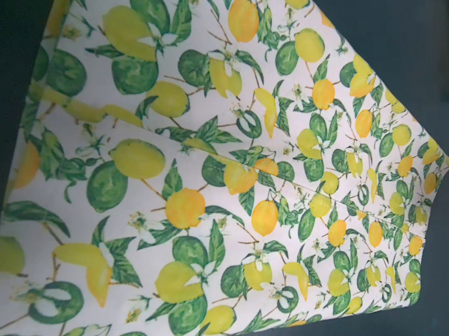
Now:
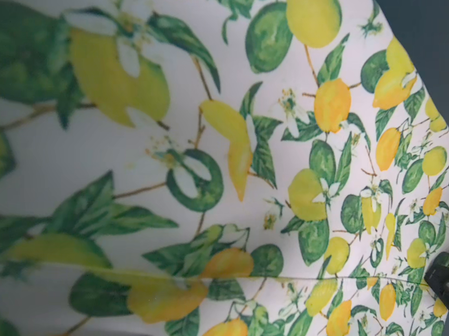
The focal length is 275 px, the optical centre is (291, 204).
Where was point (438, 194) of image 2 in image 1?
[409, 161]
